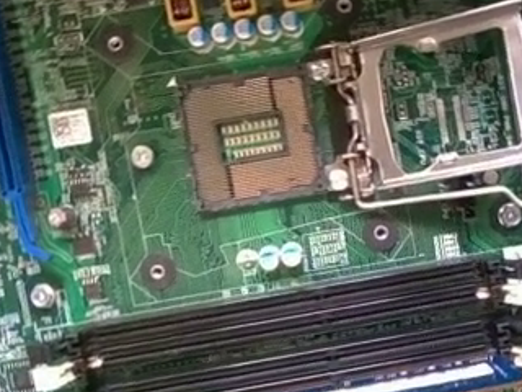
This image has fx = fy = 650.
<question>In this picture, how far from the camera is the point at (x=404, y=102) (centimetres)?</question>
<answer>21.1 cm.</answer>
<question>What is the distance between the camera and the open processor socket located at (x=252, y=142) (centimetres)?</question>
<answer>21.3 cm.</answer>
<question>Estimate the true distance between the point at (x=364, y=298) and the point at (x=416, y=221). Use centimetres.</question>
<answer>3.1 cm.</answer>
<question>The point at (x=364, y=298) is how far from the camera (centimetres)?</question>
<answer>20.6 cm.</answer>
<question>The point at (x=385, y=293) is how far from the camera (centimetres)?</question>
<answer>20.6 cm.</answer>
<question>distance camera the point at (x=416, y=221)
Use centimetres.</question>
<answer>21.1 cm.</answer>
<question>How far does the point at (x=34, y=242) lie from the point of view of this shot (centimetres)?</question>
<answer>20.8 cm.</answer>
